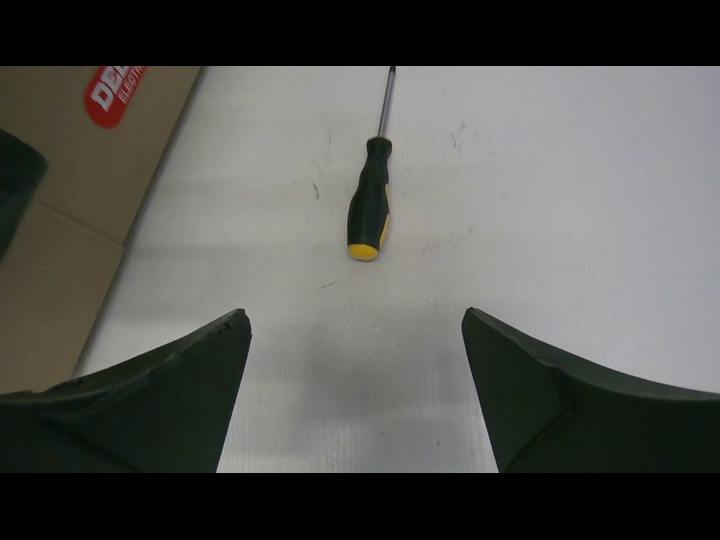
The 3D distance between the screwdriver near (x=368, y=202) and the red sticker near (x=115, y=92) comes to 16 cm.
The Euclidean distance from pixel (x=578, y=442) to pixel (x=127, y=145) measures 27 cm.
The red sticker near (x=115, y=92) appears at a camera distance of 21 cm.
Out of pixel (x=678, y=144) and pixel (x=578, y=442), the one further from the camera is pixel (x=678, y=144).
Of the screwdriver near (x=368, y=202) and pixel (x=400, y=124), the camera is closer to the screwdriver near (x=368, y=202).
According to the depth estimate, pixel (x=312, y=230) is 24 cm from the camera.
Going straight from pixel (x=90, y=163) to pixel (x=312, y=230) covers 13 cm.
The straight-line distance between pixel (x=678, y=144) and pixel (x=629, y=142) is 3 cm.
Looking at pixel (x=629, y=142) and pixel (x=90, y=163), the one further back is pixel (x=629, y=142).
